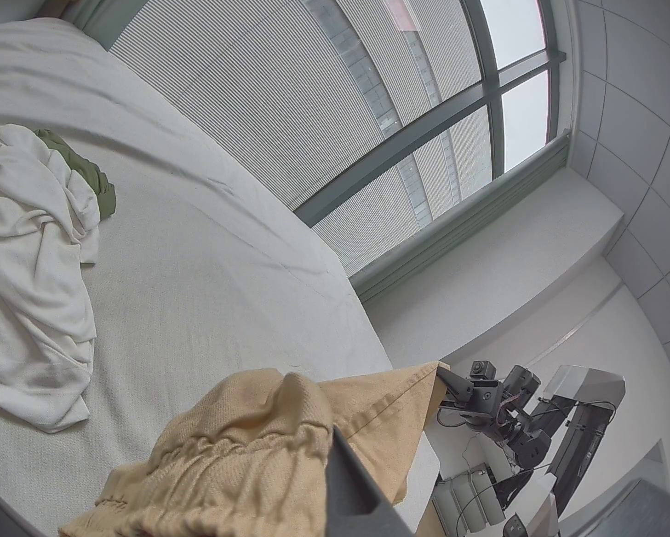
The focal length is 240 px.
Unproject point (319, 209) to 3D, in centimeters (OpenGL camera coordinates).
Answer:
(-8.9, 36.6, -146.2)

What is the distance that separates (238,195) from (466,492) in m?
2.780

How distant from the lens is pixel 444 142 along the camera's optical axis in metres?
1.478

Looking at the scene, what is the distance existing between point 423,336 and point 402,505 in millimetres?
1659

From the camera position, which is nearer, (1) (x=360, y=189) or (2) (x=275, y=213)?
(2) (x=275, y=213)

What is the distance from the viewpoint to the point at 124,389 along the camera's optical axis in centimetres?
14.6

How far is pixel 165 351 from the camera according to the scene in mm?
210

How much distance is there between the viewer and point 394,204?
1.686m

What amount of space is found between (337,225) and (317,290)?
0.915m

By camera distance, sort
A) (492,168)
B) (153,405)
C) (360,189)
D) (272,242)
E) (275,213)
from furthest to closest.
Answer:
(492,168) → (360,189) → (275,213) → (272,242) → (153,405)

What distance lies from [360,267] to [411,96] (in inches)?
50.93

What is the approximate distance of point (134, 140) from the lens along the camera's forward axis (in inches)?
14.17

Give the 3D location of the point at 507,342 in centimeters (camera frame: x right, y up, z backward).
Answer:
(173.6, -67.9, -203.6)

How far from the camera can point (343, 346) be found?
69.6 cm

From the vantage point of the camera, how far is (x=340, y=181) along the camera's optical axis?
146.7cm

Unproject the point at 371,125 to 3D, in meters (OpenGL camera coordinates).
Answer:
(0.231, 0.845, -1.327)

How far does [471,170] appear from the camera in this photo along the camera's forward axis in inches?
68.89

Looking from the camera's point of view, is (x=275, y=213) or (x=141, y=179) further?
(x=275, y=213)

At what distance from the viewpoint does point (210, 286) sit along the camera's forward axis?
1.127 feet

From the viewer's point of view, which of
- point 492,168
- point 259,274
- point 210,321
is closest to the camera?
point 210,321

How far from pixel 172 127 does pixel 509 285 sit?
2.364m

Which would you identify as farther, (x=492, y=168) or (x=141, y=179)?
(x=492, y=168)

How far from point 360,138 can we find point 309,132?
0.326 metres
